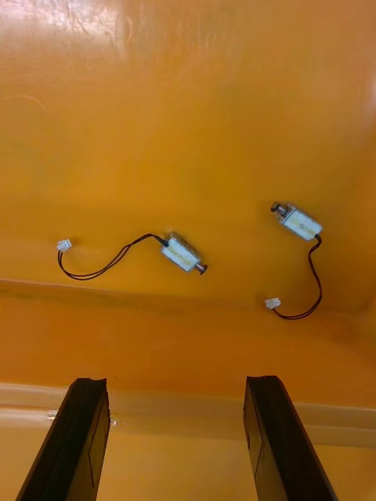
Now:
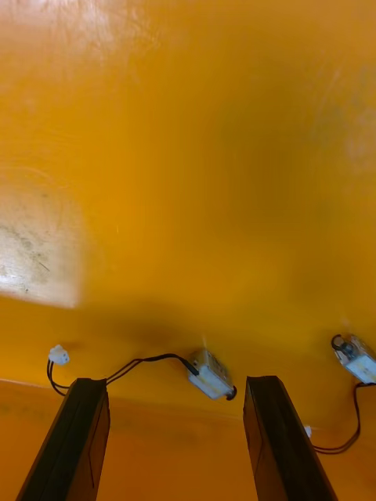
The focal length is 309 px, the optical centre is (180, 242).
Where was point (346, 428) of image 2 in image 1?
[315, 301]
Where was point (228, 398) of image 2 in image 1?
[200, 274]
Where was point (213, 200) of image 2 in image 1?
[148, 99]
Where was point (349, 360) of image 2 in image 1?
[284, 217]
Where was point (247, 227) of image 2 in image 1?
[178, 116]
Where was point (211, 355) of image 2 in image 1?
[180, 237]
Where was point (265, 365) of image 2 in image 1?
[226, 241]
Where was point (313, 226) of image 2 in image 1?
[225, 108]
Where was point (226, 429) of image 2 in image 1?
[209, 307]
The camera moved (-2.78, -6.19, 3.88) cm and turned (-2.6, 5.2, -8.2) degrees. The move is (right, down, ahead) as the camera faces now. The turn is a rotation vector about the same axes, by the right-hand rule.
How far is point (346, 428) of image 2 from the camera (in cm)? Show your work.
Same point in image 1: (315, 301)
Lens distortion: small
Corrected for the turn = (315, 301) rotated by (2.6, -5.2, 8.2) degrees = (274, 301)
Shift in y = 301 - 428 = -127 px
Pixels from centre = 301 - 242 = 59 px
Depth = (focal length * move down - pixels from centre * move ahead) / shift = (309 * (-6.19) - 59 * 3.88) / (-127) = (-1912.71 - 228.92) / (-127) = -2141.63 / (-127) = 16.9 cm
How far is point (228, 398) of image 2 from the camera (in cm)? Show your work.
Same point in image 1: (200, 274)
Lens distortion: small
Corrected for the turn = (200, 274) rotated by (2.6, -5.2, 8.2) degrees = (168, 260)
Shift in y = 260 - 398 = -138 px
Pixels from centre = 260 - 242 = 18 px
Depth = (focal length * move down - pixels from centre * move ahead) / shift = (309 * (-6.19) - 18 * 3.88) / (-138) = (-1912.71 - 69.84) / (-138) = -1982.55 / (-138) = 14.4 cm
